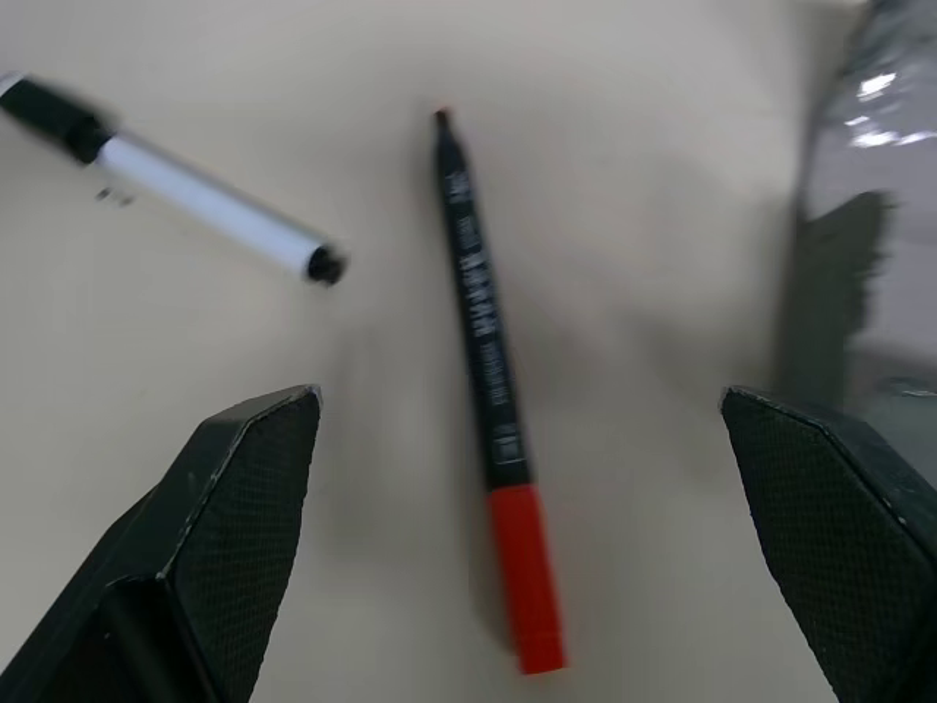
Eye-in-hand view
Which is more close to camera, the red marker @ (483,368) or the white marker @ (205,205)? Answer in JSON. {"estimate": "red marker"}
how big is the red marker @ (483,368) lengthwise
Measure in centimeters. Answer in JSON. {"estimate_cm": 13.2}
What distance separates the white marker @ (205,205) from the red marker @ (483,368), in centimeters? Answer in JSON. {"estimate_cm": 8.4}
